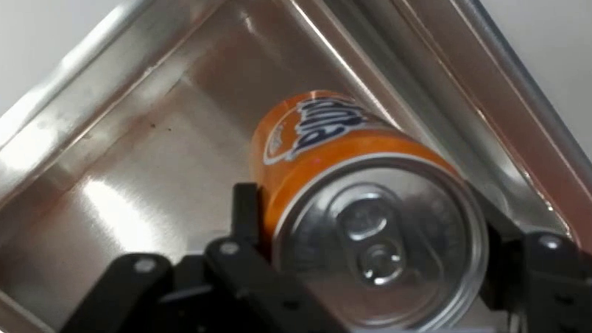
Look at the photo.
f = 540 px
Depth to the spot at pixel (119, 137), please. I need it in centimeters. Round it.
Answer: About 40 cm
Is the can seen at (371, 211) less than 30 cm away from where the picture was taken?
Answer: Yes
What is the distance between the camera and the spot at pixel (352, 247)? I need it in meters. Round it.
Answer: About 0.15 m
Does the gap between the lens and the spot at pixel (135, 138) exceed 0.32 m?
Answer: Yes
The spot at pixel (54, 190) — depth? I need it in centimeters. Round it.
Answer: About 40 cm
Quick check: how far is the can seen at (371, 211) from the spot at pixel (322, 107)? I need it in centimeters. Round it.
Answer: About 6 cm
